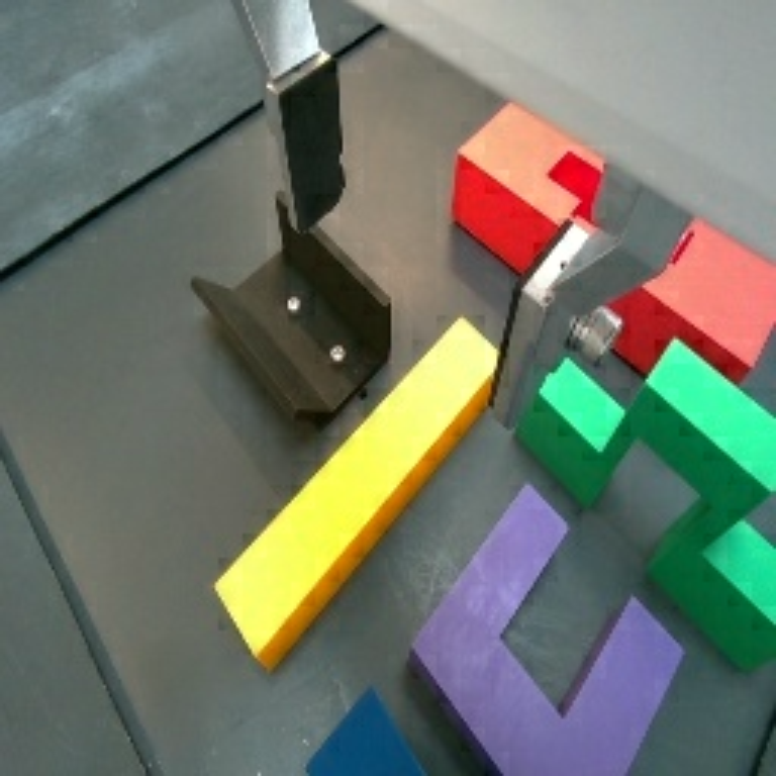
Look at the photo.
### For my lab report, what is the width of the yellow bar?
Approximately 5.0 centimeters

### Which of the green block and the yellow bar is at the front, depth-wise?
The green block

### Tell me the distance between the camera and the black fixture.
Approximately 35.7 centimeters

